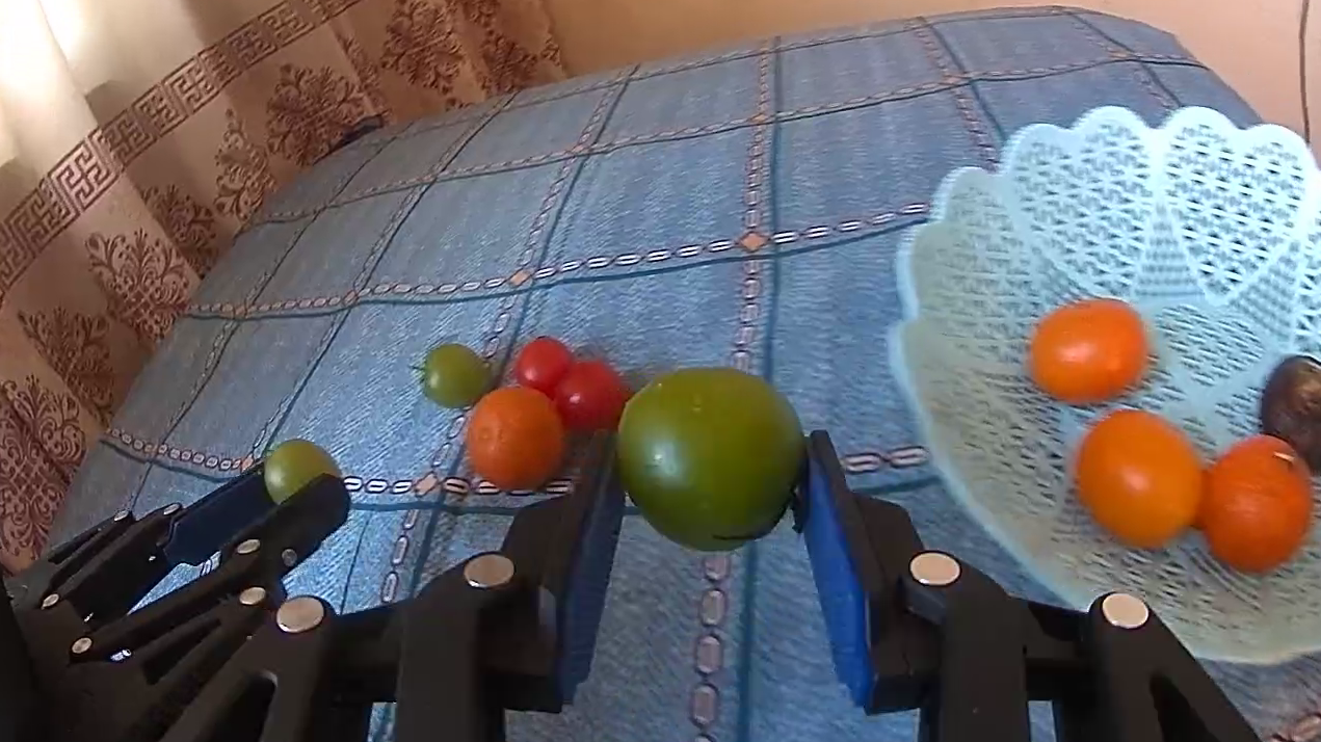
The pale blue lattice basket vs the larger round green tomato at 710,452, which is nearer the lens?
the larger round green tomato

